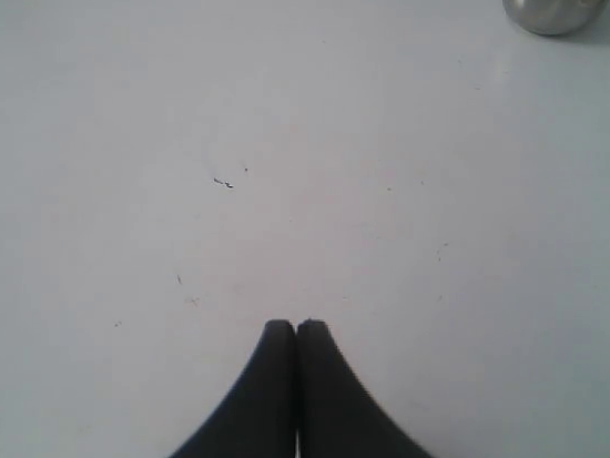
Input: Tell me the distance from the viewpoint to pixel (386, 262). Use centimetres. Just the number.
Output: 27.5
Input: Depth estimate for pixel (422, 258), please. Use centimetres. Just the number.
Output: 27.6
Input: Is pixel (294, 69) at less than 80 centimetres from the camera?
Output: yes
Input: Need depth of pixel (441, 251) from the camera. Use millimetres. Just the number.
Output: 279
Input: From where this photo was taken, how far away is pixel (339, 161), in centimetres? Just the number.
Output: 32.6
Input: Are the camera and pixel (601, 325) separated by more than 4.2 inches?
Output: yes
